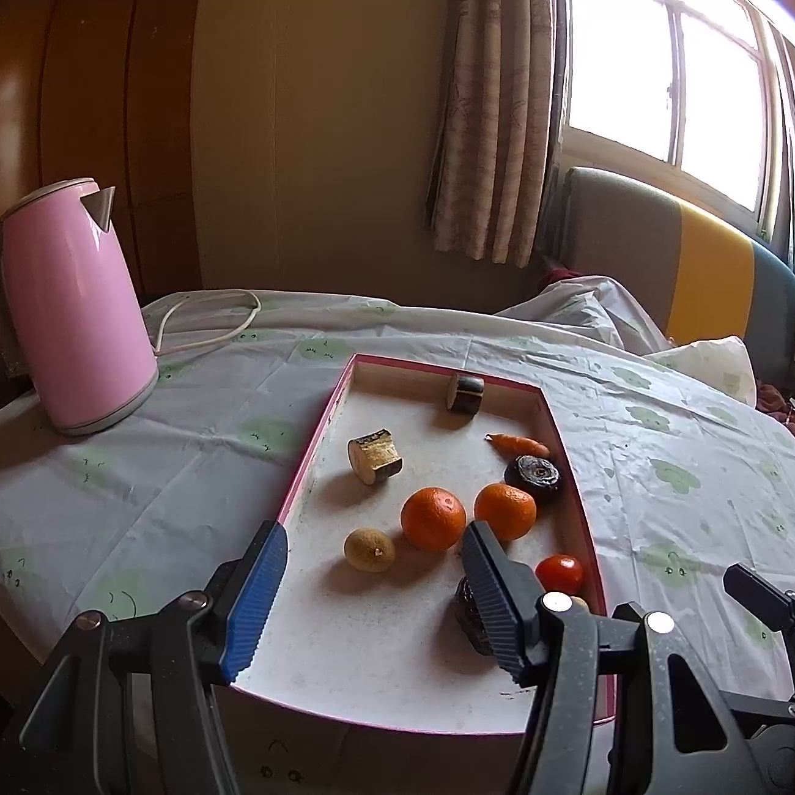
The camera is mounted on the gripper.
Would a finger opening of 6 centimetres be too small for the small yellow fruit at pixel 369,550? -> No.
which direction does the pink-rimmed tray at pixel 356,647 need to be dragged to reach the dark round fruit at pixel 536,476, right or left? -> Right.
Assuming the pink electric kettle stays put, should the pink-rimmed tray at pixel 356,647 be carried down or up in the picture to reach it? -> Up.
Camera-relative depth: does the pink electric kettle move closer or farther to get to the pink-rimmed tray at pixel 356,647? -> Closer.
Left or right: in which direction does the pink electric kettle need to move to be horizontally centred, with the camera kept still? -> Right.
